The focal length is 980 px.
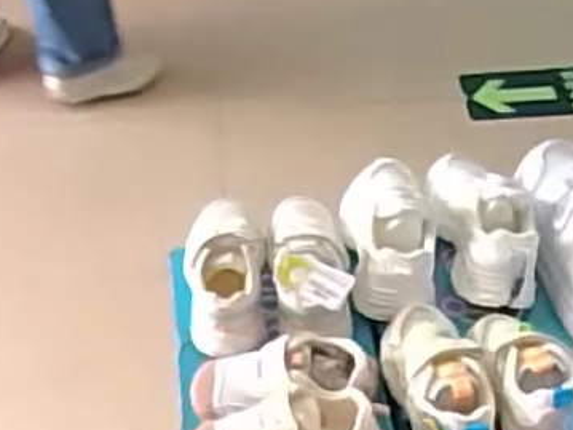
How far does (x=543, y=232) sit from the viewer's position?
3.166 feet

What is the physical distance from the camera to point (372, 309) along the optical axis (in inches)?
37.71

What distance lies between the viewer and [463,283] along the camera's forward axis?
3.129 feet

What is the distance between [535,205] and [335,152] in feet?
3.60

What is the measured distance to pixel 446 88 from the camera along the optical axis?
2.10 m

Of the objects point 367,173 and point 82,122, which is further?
point 82,122

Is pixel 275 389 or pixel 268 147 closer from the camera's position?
pixel 275 389

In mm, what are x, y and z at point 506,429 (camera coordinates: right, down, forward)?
(186, 182, 844)

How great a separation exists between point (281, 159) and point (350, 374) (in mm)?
1217

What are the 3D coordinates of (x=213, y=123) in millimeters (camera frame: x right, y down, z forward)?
(-159, -197, 2111)

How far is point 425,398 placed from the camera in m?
0.84

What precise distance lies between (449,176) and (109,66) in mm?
1292

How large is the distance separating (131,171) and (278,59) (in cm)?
40.5

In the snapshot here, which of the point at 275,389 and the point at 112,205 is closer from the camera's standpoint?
the point at 275,389

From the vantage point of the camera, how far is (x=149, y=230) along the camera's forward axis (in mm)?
2126

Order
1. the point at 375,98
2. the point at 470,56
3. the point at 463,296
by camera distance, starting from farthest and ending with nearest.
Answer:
1. the point at 470,56
2. the point at 375,98
3. the point at 463,296

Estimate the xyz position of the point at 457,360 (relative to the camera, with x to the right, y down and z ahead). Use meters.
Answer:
(0.146, 0.125, 0.850)

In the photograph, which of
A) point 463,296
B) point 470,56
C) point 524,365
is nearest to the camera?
point 524,365

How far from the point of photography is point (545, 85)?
6.949ft

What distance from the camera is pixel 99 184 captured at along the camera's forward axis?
214.8 centimetres

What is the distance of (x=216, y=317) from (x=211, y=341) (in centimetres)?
2.4

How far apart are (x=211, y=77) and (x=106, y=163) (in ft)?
0.99

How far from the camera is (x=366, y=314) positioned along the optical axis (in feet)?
3.15
